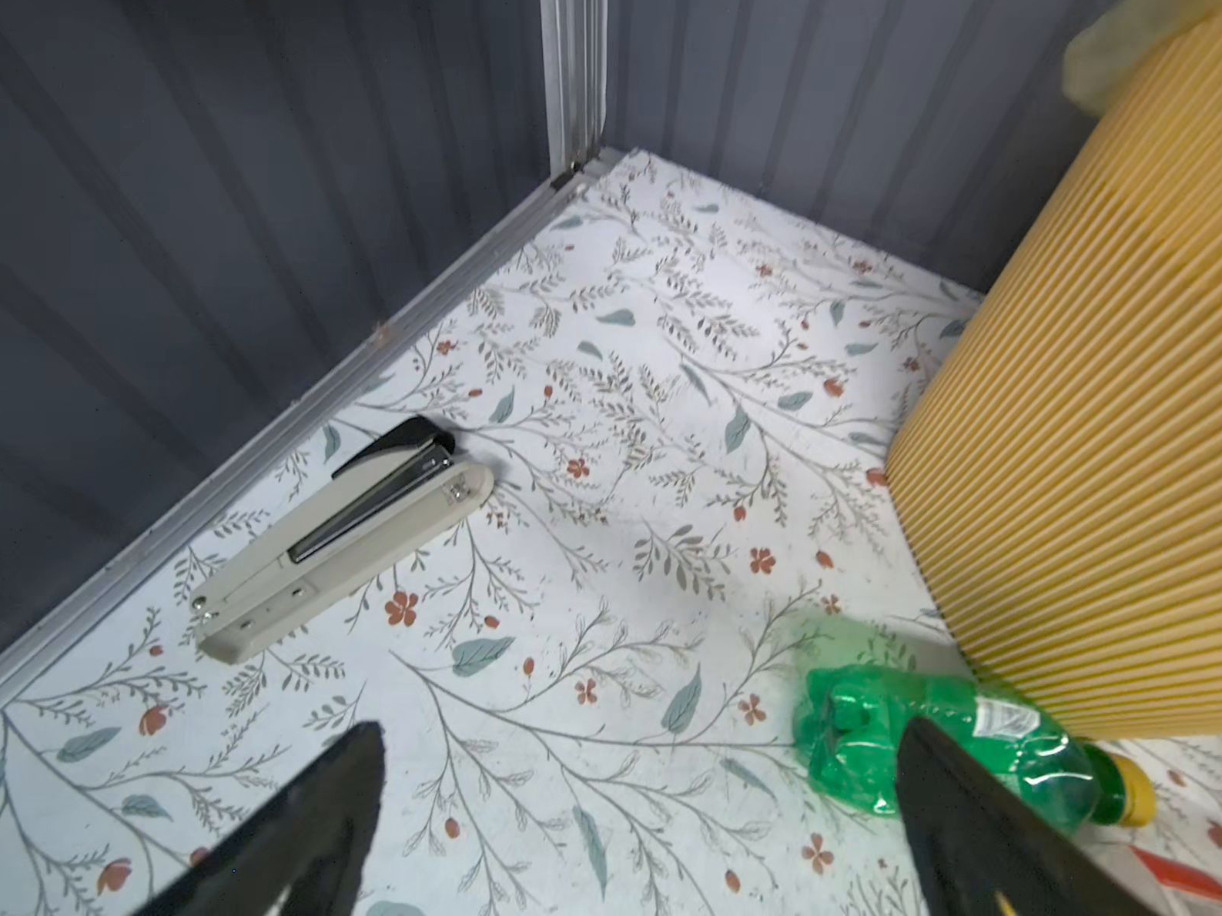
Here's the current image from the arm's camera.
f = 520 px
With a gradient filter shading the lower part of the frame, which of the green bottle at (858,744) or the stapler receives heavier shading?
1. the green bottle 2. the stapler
1.
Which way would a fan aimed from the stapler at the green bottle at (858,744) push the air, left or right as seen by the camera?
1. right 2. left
1.
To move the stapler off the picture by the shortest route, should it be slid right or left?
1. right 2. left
2.
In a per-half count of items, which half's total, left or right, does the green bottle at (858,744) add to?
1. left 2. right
2.
